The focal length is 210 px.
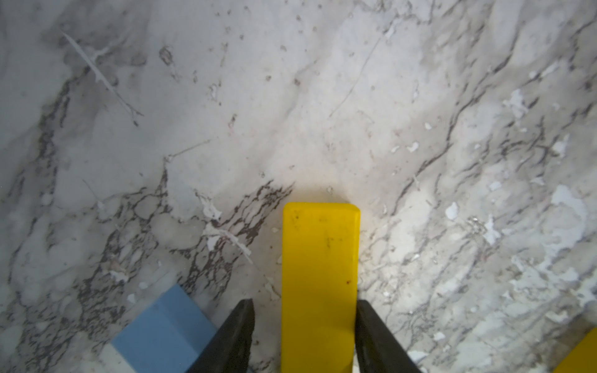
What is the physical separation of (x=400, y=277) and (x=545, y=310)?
6.8 centimetres

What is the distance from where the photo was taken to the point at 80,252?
0.334 feet

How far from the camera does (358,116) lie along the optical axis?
9.1 centimetres

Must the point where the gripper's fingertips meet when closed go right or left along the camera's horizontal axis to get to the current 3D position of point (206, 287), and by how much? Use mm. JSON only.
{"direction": "left", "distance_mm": 46}

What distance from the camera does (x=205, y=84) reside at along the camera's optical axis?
0.301 feet

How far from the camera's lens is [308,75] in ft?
0.29

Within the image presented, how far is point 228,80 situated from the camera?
0.09 m

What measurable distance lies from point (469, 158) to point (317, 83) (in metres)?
0.07

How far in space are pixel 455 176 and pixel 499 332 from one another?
73mm

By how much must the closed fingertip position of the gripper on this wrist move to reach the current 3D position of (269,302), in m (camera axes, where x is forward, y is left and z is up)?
(0.006, 0.015, 0.000)

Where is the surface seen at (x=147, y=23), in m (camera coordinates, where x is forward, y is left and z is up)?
(0.090, 0.066, 0.067)

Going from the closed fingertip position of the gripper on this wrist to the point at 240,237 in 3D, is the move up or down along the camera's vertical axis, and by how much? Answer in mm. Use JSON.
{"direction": "up", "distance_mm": 30}

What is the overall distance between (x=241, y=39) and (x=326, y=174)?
0.214ft

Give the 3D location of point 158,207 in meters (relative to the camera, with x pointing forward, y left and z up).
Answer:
(0.098, 0.067, -0.008)

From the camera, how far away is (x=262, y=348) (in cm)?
10.4

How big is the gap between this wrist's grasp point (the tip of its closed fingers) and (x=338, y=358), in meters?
0.02

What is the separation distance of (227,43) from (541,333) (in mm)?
189

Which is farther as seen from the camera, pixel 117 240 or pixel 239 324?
pixel 117 240

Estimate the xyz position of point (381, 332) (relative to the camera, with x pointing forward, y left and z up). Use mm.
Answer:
(72, -28, -46)

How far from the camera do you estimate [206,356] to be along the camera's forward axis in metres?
0.06

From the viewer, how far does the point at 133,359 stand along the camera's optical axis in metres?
0.09

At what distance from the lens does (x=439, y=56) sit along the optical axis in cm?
8.7

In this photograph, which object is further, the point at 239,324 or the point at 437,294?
the point at 437,294

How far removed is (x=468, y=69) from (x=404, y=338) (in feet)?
0.38
